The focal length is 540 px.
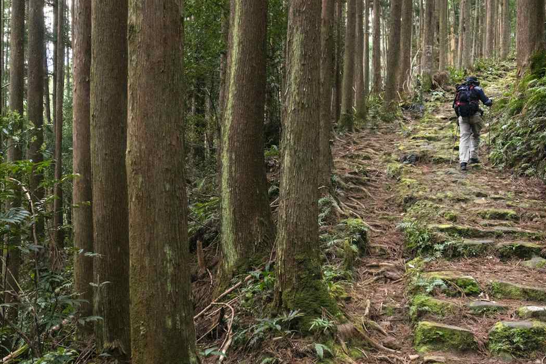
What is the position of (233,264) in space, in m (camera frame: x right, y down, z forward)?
(-0.46, 0.98, 6.32)

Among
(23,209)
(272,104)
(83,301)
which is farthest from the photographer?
(272,104)

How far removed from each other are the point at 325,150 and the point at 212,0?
188 inches

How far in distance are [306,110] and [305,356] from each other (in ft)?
7.86

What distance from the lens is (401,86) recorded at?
1741 cm

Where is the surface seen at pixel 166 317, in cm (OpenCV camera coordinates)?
(-61, 79, 308)

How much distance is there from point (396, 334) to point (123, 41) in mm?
3964

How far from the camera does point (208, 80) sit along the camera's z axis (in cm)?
1258

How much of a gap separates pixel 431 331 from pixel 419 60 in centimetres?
1594

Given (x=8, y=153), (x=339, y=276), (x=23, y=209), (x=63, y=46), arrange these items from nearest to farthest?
(x=23, y=209), (x=339, y=276), (x=8, y=153), (x=63, y=46)

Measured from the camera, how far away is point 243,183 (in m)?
6.47

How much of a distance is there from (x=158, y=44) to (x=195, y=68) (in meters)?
8.35

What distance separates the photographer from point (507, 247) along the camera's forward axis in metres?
6.53

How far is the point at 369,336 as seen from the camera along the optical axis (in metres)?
5.06

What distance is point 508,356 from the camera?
4581 mm

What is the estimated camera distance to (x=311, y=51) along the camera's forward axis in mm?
5515

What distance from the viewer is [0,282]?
6.30m

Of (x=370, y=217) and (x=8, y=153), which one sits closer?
(x=370, y=217)

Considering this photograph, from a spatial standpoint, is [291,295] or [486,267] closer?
[291,295]

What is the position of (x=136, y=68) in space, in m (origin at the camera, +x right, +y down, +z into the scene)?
(-0.77, -0.64, 3.16)

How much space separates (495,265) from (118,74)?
15.6ft

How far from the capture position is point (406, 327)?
5.31 metres

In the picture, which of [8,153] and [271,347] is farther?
[8,153]
